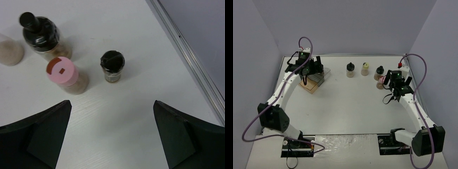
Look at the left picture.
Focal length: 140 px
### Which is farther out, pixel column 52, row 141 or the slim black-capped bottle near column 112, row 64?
The slim black-capped bottle near column 112, row 64.

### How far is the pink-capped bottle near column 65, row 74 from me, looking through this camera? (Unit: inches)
9in.

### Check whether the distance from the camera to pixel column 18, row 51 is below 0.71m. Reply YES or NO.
YES.

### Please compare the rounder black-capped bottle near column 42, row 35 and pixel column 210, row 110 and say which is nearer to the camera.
The rounder black-capped bottle near column 42, row 35.

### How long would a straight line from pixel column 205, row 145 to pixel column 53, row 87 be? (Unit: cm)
32cm.

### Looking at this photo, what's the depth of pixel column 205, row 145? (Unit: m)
0.06m.

